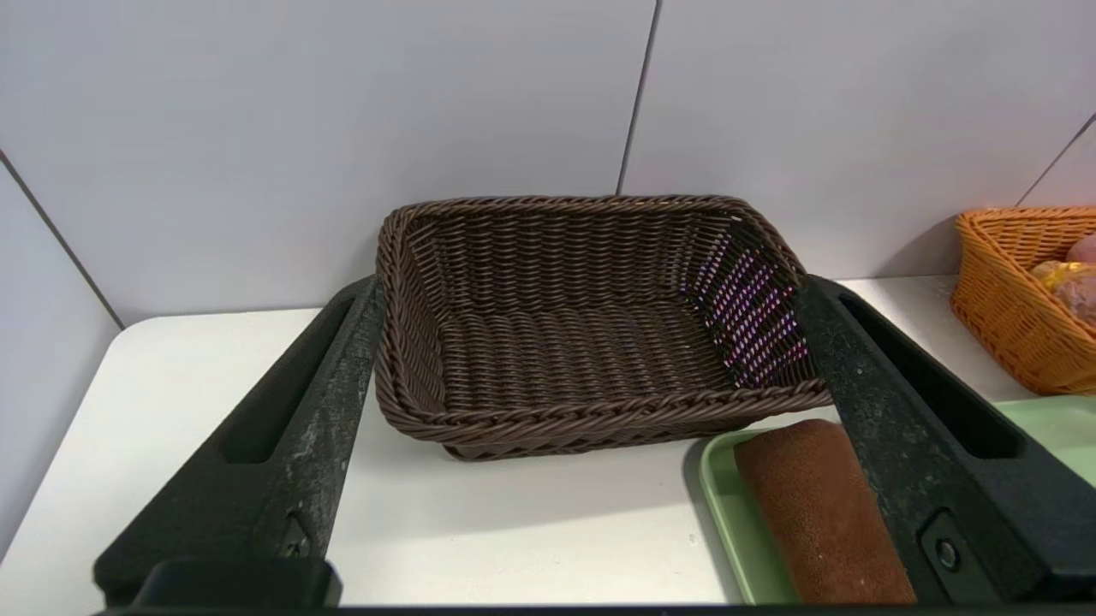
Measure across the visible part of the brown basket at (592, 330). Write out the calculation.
Real size ~ 18.8 cm
Edges: (588, 197), (607, 446)
Size in the image = sqrt((607 - 588)**2 + (446 - 197)**2) = 250 px
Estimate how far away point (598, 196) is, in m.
0.439
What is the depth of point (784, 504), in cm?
33.5
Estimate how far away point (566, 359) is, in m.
0.445
